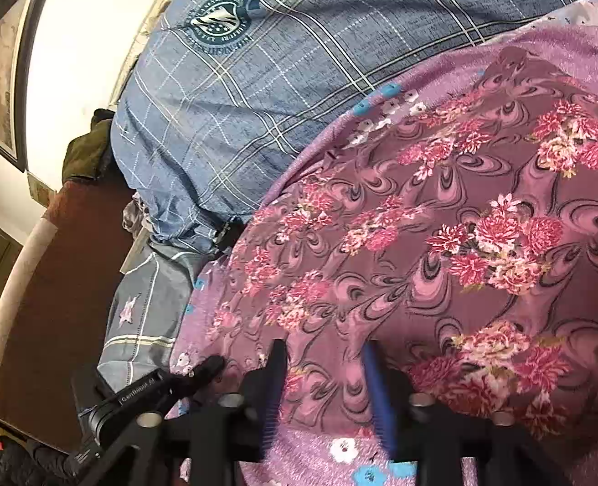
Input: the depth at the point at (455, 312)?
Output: 0.119 meters
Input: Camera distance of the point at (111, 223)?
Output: 0.711 meters
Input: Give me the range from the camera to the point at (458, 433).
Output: 0.054 meters
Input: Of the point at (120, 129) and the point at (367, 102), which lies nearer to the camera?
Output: the point at (367, 102)
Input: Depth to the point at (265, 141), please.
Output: 0.402 meters
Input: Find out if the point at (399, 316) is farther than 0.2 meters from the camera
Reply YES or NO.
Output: NO
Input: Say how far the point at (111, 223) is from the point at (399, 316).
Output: 0.853 meters
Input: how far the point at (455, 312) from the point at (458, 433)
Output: 0.075 meters
